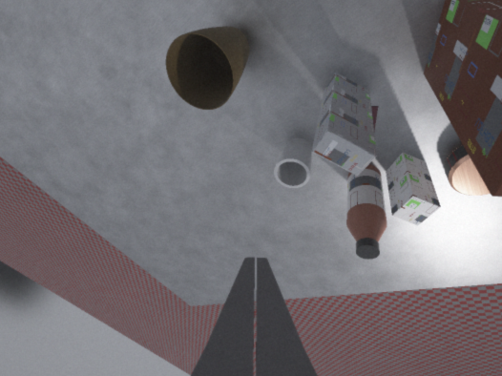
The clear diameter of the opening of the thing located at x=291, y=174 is 0.05m.
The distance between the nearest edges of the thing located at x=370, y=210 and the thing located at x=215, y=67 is 0.23m.
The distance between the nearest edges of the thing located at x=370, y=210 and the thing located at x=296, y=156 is 0.07m.
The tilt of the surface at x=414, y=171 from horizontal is 90°.
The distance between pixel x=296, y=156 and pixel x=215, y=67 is 0.18m.
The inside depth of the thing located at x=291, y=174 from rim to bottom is 0.06m.
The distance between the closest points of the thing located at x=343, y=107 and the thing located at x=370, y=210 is 0.10m.
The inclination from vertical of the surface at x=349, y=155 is 90°.
